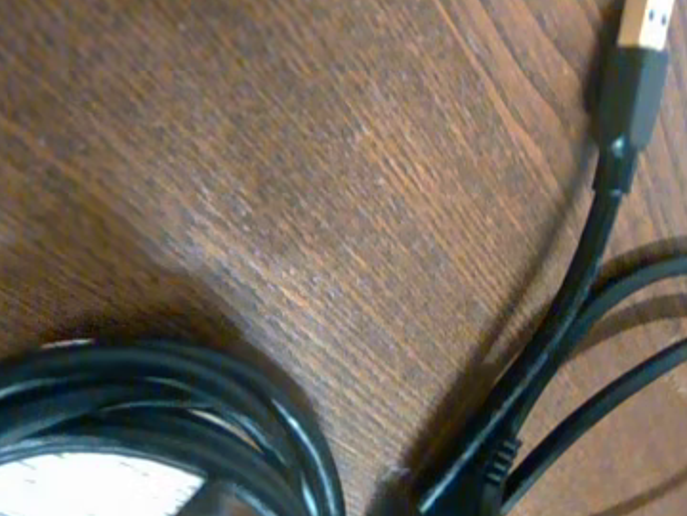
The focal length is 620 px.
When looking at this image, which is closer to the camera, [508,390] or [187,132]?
[187,132]

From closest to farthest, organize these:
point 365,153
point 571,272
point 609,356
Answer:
1. point 365,153
2. point 571,272
3. point 609,356

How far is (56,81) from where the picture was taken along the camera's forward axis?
90mm

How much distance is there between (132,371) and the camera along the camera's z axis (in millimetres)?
100

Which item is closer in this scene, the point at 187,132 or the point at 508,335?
the point at 187,132

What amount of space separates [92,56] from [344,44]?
0.042m

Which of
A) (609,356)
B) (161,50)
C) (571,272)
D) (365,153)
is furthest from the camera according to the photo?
(609,356)

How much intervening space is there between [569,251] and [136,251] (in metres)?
0.105

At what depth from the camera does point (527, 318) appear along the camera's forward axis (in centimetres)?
15.8

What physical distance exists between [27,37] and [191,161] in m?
0.030

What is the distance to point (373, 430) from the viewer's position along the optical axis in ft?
0.477

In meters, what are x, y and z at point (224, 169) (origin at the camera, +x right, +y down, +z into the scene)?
(-0.021, -0.015, 0.107)

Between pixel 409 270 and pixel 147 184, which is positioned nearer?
pixel 147 184

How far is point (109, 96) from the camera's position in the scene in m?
0.094

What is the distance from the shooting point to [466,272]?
142 mm

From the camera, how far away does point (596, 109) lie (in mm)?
144

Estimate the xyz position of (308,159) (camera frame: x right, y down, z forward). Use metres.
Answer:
(-0.007, -0.018, 0.114)

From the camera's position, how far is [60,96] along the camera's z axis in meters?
0.091

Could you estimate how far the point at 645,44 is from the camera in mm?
132

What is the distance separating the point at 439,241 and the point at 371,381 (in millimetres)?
35

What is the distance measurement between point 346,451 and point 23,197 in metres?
0.090

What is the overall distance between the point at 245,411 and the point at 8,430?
0.039 m

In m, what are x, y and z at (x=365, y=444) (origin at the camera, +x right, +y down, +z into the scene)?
(0.005, 0.044, 0.146)
